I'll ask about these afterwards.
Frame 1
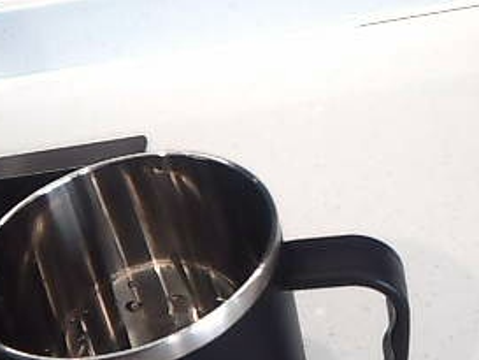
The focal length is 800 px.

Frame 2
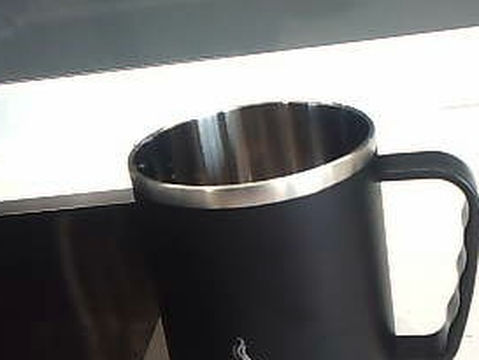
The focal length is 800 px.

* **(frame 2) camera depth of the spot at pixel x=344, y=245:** 24.5cm
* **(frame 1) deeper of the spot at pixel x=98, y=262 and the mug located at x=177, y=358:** the spot at pixel x=98, y=262
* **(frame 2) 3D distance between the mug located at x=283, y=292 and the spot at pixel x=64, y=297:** 31.6cm
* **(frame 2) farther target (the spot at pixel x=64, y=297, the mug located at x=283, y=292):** the spot at pixel x=64, y=297
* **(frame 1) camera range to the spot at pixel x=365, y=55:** 50.2cm
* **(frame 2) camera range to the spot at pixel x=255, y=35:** 61.2cm
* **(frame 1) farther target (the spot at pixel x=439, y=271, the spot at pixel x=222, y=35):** the spot at pixel x=222, y=35
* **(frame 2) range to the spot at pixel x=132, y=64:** 63.2cm
